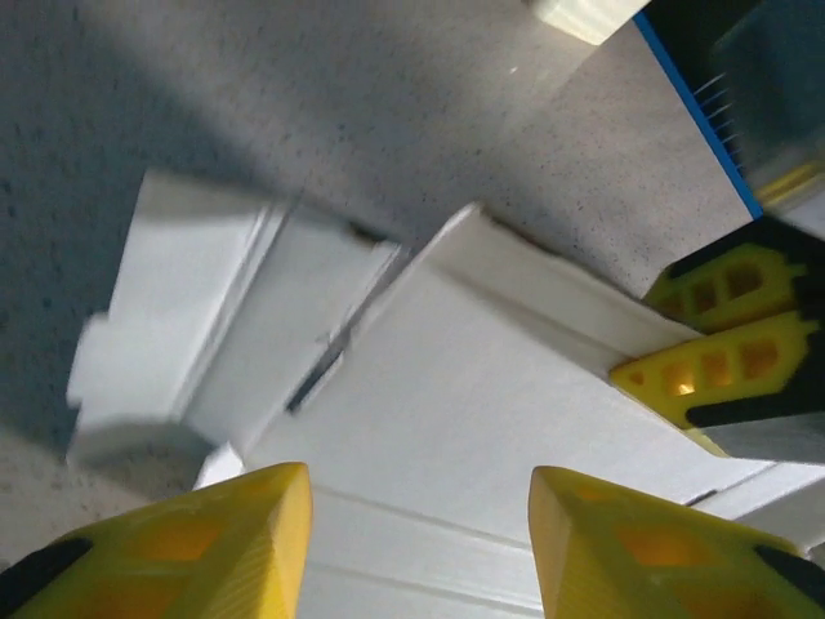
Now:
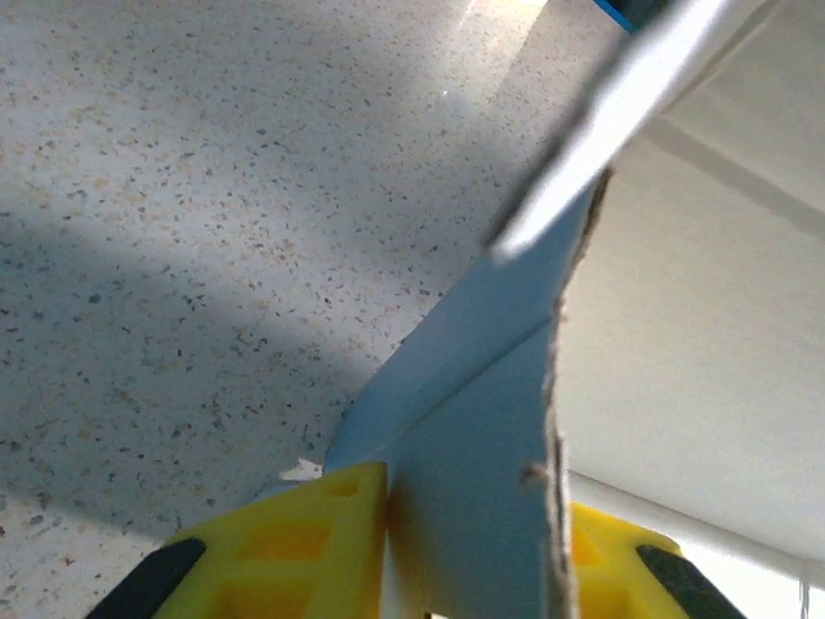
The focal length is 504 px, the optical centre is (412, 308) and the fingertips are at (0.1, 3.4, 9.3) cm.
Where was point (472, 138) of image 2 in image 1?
[501, 161]
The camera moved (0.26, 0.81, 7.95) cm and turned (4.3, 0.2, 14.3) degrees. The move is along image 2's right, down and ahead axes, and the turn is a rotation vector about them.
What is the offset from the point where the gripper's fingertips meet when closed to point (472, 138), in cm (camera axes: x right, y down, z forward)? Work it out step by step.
Same point in image 1: (501, 161)
Lens distortion: small
Corrected for the turn = (501, 161) rotated by (-4.3, -0.2, -14.3) degrees = (464, 184)
Disparity in y = 184 − 138 = 46 px
Pixels from centre = 184 − 308 = -124 px
Depth = (focal length × move down − pixels from centre × move ahead) / disparity = (504 × 0.81 − (-124) × 7.95) / 46 = (408.24 − (-985.8)) / 46 = 1394.04 / 46 = 30.3 cm
Right of the camera = (x − centre x) × depth / focal length = (472 − 412) × 30.3 / 504 = 3.6 cm
Down from the camera = (y − centre y) × depth / focal length = (138 − 308) × 30.3 / 504 = -10.2 cm
Offset = (right, down, depth) − fingertips = (3.6, -10.2, 30.3) − (0.1, 3.4, 9.3) = (3.5, -13.6, 21.0) cm
If I closed now, would that point be between the fingertips? no
